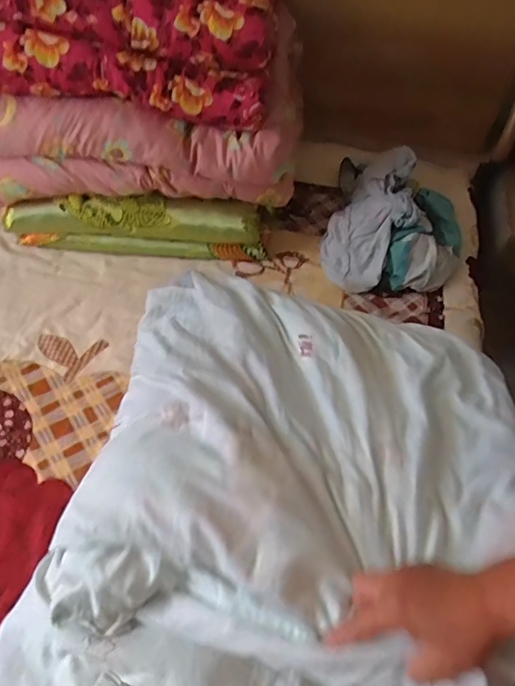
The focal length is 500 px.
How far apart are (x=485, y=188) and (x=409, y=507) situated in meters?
0.97

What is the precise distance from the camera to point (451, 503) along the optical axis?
1.809 feet

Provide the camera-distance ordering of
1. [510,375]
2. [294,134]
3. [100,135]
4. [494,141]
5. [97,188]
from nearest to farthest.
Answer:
[100,135] → [97,188] → [294,134] → [494,141] → [510,375]

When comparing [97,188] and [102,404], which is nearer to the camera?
[102,404]

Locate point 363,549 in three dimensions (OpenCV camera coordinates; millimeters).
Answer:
(108, 211, 508)

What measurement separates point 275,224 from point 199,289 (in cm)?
42.5

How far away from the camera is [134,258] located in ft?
3.24

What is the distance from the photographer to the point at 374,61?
1.21 meters

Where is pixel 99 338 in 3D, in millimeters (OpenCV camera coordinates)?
(-277, -7, 871)

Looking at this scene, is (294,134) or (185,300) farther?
(294,134)

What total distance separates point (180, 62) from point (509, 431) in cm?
68.9

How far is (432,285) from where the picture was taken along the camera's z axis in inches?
37.43

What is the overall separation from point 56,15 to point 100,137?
16.6 centimetres

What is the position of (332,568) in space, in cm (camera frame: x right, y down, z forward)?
(7.4, 22.1, 48.7)

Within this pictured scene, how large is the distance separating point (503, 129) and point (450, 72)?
0.17 metres

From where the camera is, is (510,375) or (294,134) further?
(510,375)

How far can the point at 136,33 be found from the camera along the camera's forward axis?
2.333ft

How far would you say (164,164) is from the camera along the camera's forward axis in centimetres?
83.2

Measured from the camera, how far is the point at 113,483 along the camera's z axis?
0.53m

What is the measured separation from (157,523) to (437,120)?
113.9 cm

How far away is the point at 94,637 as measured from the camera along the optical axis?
524mm

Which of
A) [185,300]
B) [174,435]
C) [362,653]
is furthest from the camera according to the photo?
[185,300]

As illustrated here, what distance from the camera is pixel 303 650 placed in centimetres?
45.3
